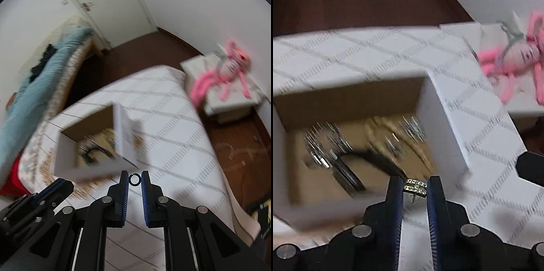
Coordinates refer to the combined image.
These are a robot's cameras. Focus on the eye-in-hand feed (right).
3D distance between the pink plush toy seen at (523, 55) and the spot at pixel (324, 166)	72.1 centimeters
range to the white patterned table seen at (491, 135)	31.9 centimeters
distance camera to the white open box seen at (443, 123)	24.4 centimeters
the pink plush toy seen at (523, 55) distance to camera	71.7 centimeters
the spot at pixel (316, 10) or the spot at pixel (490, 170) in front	the spot at pixel (490, 170)
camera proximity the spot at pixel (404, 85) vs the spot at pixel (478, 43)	the spot at pixel (404, 85)
